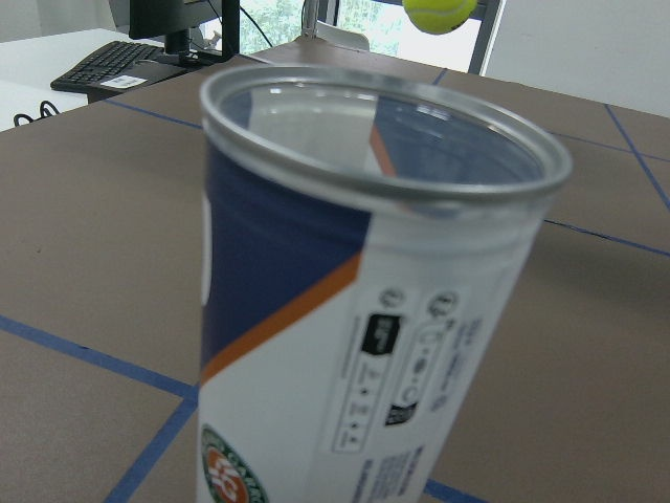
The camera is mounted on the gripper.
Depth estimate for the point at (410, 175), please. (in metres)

Close to 0.133 metres.

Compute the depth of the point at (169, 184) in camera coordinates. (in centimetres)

Roughly 51.3 centimetres.

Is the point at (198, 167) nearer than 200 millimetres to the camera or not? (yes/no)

No

